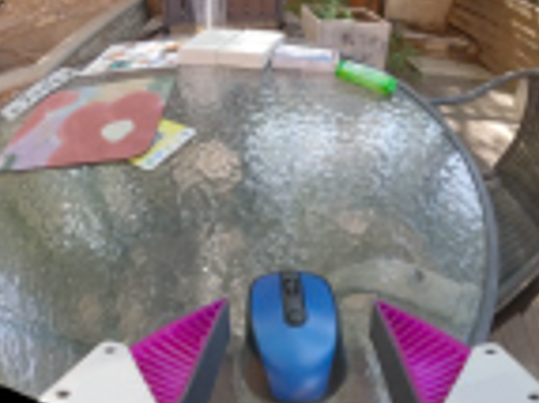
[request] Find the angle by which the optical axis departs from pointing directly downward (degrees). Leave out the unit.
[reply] 44
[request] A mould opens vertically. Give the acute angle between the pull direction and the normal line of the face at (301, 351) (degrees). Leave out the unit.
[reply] 2
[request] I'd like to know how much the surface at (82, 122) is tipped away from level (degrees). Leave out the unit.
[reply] 0
